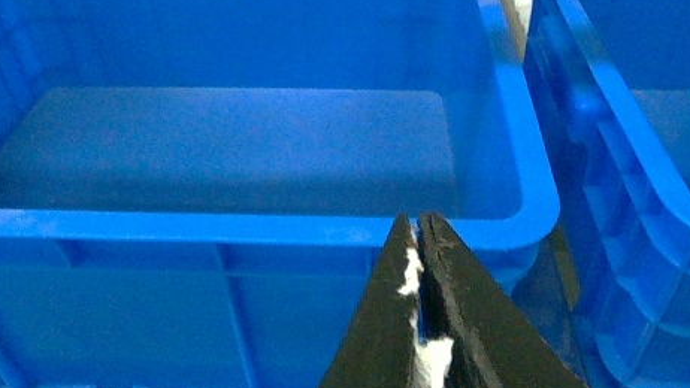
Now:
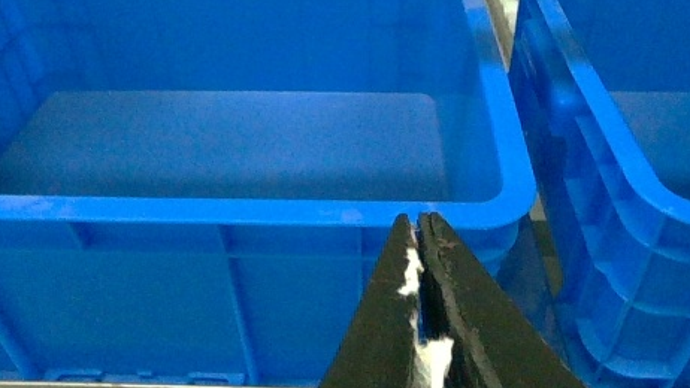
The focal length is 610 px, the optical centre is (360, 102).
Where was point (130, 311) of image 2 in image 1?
[124, 328]
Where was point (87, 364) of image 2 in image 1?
[80, 380]
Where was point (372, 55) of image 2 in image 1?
[379, 52]
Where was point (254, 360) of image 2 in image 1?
[255, 377]
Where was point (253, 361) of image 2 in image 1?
[254, 379]
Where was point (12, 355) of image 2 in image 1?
[1, 371]
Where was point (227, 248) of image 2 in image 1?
[226, 266]
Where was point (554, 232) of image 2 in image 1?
[572, 241]
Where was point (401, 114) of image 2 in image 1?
[408, 113]
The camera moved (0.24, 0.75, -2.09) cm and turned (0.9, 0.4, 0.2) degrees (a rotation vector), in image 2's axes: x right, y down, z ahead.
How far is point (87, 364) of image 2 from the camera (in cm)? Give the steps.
In image 1: (80, 380)
Lens distortion: small
Corrected for the turn = (80, 380) rotated by (-0.9, -0.4, -0.2) degrees = (74, 394)
Shift in y = 394 − 364 = 30 px
Pixels from centre = 394 − 102 = 292 px
Depth = (focal length × move down − pixels from centre × move ahead) / shift = (610 × 0.75 − 292 × (-2.09)) / 30 = (457.5 − (-610.28)) / 30 = 1067.78 / 30 = 35.6 cm
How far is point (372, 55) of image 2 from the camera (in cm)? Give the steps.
In image 1: (379, 52)
Lens distortion: small
Corrected for the turn = (379, 52) rotated by (-0.9, -0.4, -0.2) degrees = (375, 62)
Shift in y = 62 − 55 = 7 px, too small to triangulate
Estimated depth ≈ 57.5 cm
